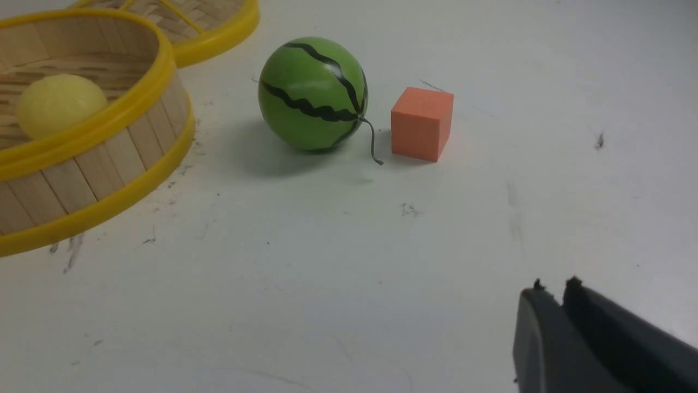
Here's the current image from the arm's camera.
Work out the camera-relative left/right, up/down and forward/back move that takes the watermelon ball seen at <313, 89> to the spot where the basket seen at <78, 173> is.
14 centimeters to the left, then 6 centimeters down, then 2 centimeters back
In terms of width, is the watermelon ball larger than 14 centimeters? True or false?
False
